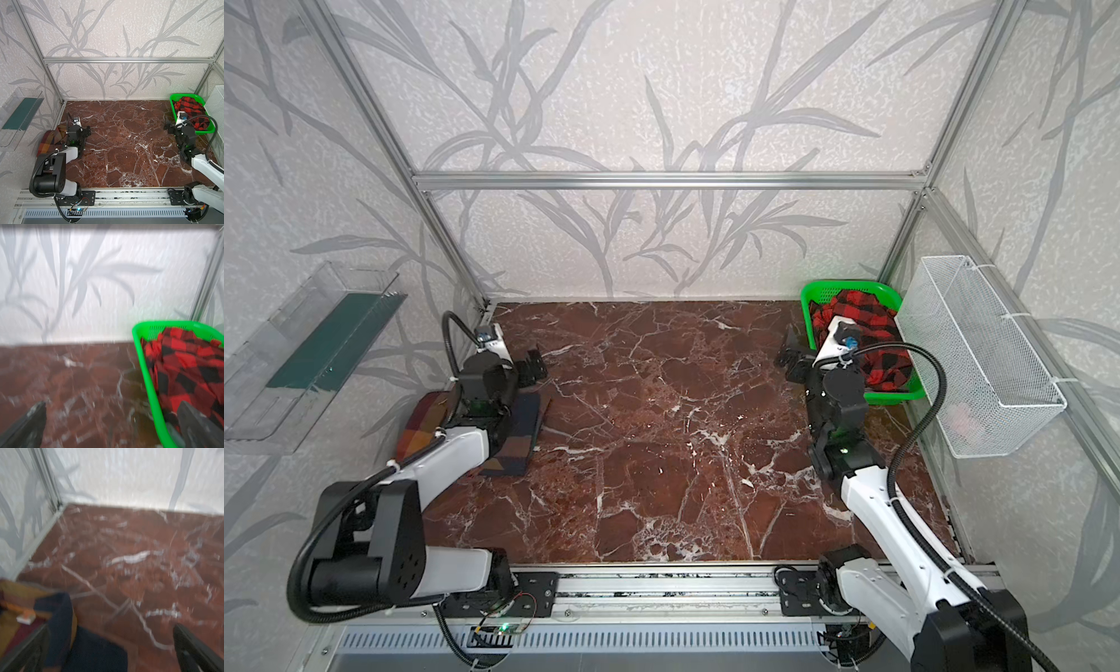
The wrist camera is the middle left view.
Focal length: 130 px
<question>how far in front of the tool tip is the green basket near (148, 375), along the approach
In m, please. Format: JSON</question>
<answer>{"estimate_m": 0.151}</answer>
<question>How far off are the gripper fingertips from the red-and-black check long sleeve shirt near (202, 375)? In m, please. Format: JSON</question>
<answer>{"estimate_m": 0.311}</answer>
<question>Relative to the gripper, how far over to the left or right is the green basket near (148, 375)? In m, please. Format: JSON Positive means right.</question>
<answer>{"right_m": 0.084}</answer>
